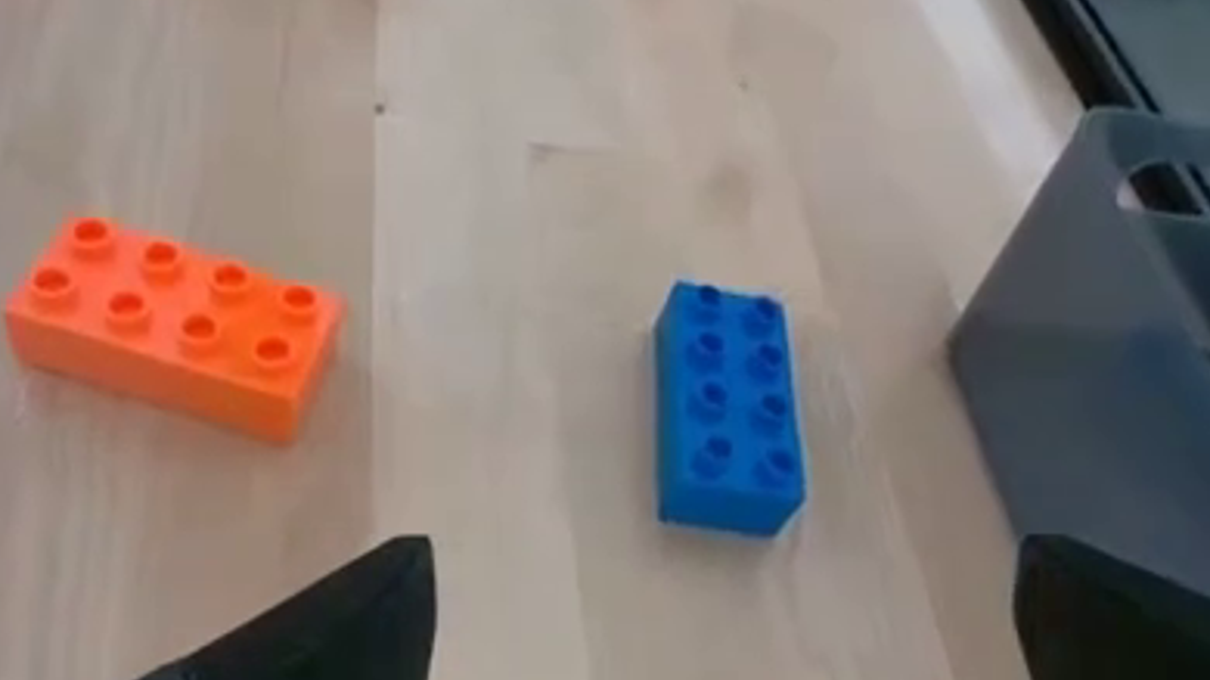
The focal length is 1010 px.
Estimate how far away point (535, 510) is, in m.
0.24
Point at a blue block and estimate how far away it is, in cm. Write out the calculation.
Location: (727, 411)
Endpoints: (660, 411), (796, 408)
Size in the image = sqrt((796 - 660)^2 + (411 - 408)^2) = 136 px
Actual size ≈ 3.4 cm
Distance = focal length * actual size / size in the image = 1010 * 3.4 / 136 = 25.2 cm
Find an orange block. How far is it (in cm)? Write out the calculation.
Location: (147, 318)
Endpoints: (26, 279), (319, 371)
Size in the image = sqrt((319 - 26)^2 + (371 - 279)^2) = 307 px
Actual size ≈ 6.4 cm
Distance = focal length * actual size / size in the image = 1010 * 6.4 / 307 = 21.1 cm
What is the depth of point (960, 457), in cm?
29.1
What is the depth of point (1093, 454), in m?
0.25
